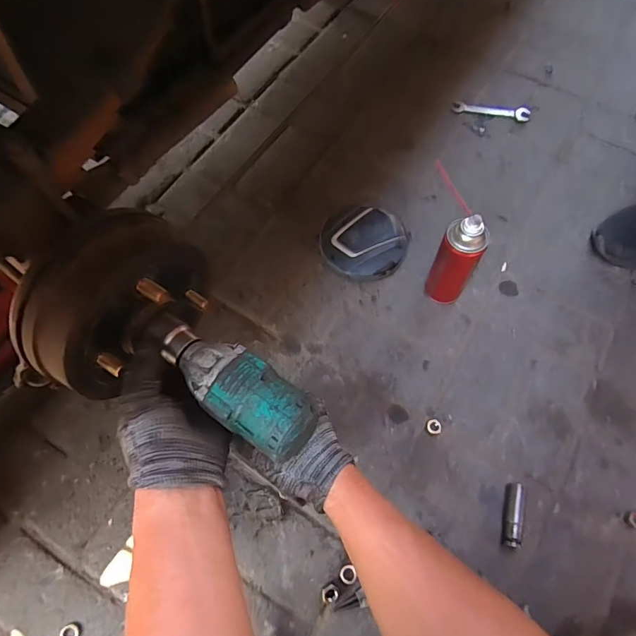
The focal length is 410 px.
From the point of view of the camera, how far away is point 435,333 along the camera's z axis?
0.660 m

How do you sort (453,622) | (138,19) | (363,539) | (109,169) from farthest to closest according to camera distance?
(109,169)
(138,19)
(363,539)
(453,622)

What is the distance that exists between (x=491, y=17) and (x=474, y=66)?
17.6cm

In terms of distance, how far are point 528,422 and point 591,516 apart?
5.46 inches

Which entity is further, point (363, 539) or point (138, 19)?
point (138, 19)

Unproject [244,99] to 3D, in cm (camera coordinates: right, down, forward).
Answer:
(-15.1, -44.7, 86.2)

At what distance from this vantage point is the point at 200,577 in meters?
0.255

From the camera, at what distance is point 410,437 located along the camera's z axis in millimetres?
594

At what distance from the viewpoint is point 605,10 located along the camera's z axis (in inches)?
40.48

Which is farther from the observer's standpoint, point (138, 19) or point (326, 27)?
point (326, 27)

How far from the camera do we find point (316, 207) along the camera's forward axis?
767mm

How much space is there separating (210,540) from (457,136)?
0.839m

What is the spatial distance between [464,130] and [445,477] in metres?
0.669

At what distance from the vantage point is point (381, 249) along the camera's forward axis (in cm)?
69.4

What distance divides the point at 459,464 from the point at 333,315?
290 millimetres

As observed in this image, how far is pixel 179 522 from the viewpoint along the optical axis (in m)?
0.271

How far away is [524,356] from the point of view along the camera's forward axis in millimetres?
649

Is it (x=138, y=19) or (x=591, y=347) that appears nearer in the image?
(x=138, y=19)

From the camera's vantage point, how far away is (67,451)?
571 millimetres

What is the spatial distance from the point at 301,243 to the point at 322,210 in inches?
2.93

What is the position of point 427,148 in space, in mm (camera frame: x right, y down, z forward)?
(213, -330, 819)

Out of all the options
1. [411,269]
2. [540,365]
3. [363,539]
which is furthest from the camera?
[411,269]

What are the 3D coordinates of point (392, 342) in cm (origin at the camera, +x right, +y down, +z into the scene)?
(11.8, 3.9, 65.4)
